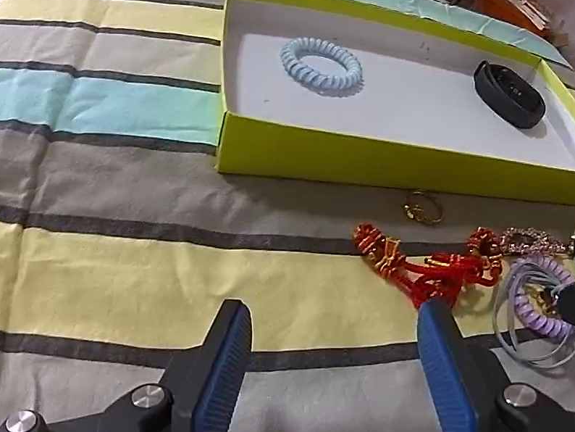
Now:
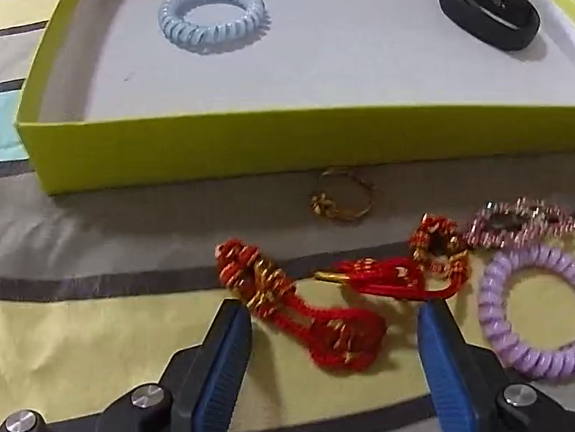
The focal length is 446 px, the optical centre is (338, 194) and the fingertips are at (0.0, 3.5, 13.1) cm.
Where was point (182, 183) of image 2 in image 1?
[320, 182]
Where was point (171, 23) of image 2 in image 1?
[298, 66]
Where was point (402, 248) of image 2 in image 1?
[462, 246]
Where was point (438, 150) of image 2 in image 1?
[481, 188]
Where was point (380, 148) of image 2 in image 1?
[442, 181]
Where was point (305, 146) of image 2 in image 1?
[397, 171]
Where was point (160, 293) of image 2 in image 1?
[314, 252]
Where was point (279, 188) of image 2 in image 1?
[382, 196]
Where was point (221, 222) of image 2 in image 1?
[348, 213]
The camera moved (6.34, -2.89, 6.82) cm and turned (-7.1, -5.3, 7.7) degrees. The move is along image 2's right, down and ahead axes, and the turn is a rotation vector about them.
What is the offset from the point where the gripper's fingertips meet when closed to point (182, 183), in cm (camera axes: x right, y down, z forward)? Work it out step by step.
In image 1: (320, 182)
Lens distortion: small
With the camera's turn undone = (320, 182) rotated by (7.1, 5.3, -7.7) degrees = (356, 126)
Parallax in x = 356 - 182 = 174 px
Pixels from centre = 356 - 338 = 18 px
Depth = (focal length * move right - pixels from centre * move ahead) / parallax = (446 * 6.34 - 18 * 6.82) / 174 = (2827.64 - 122.76) / 174 = 2704.88 / 174 = 15.5 cm
Right of the camera ~ -5.7 cm
Down from the camera ~ -0.4 cm
Offset = (right, down, depth) - fingertips = (-5.7, -0.4, 15.5) - (0.0, 3.5, 13.1) = (-5.7, -3.9, 2.4) cm
Between the fingers? no
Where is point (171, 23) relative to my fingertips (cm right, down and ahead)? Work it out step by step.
In image 1: (298, 66)
Lens distortion: too large to triangulate
Estimated depth ~ 18.8 cm
Right of the camera ~ -7.8 cm
Down from the camera ~ -8.0 cm
Offset = (right, down, depth) - fingertips = (-7.8, -8.0, 18.8) - (0.0, 3.5, 13.1) = (-7.8, -11.5, 5.7) cm
Between the fingers? no
